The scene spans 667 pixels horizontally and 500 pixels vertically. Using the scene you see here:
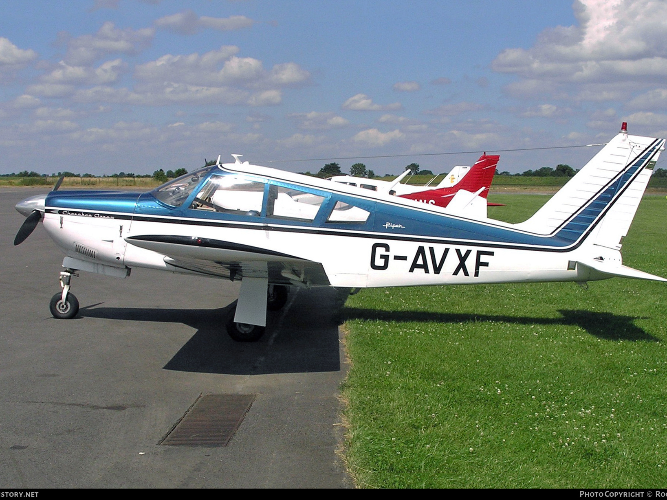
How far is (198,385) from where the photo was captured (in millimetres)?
6313

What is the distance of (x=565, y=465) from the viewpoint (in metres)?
4.49

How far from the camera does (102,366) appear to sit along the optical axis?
6745 millimetres

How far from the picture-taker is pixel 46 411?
5.42 metres

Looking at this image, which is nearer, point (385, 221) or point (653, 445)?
point (653, 445)

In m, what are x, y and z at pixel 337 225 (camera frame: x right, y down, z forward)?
(0.06, -0.33, 7.81)

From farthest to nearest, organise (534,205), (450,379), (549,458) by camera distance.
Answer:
(534,205)
(450,379)
(549,458)

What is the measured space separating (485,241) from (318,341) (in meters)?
2.71

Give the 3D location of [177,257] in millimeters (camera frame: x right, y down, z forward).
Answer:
(-1861, 90, 6918)

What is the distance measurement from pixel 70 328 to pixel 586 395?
22.2 ft

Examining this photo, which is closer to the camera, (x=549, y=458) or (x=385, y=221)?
(x=549, y=458)

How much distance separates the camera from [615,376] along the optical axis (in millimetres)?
6559

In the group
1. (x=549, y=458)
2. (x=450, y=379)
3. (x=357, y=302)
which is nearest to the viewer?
(x=549, y=458)

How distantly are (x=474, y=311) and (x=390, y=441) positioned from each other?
5250 mm

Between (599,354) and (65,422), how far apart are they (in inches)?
245

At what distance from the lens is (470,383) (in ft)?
20.4

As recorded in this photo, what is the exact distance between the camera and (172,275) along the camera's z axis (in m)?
12.8

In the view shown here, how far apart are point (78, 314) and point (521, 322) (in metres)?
6.91

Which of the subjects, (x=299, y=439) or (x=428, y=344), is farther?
(x=428, y=344)

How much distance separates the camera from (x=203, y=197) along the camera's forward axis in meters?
7.78

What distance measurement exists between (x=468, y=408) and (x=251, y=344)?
3.35m

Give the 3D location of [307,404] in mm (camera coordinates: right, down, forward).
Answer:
(-267, 1560, 5810)

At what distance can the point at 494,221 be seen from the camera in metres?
8.30
